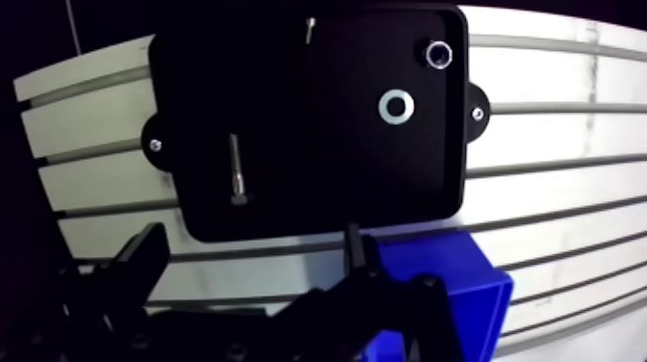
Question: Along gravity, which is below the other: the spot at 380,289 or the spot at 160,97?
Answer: spot at 160,97

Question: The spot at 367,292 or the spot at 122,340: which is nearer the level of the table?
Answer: spot at 367,292

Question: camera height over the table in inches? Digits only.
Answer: 9.4

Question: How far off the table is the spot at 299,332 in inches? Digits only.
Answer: 6.8

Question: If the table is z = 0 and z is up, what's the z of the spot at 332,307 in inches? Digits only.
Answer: 6.4

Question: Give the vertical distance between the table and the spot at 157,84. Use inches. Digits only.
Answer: 0.7

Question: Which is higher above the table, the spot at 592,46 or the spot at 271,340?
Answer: spot at 271,340

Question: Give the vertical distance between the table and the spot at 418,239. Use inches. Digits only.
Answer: 0.0

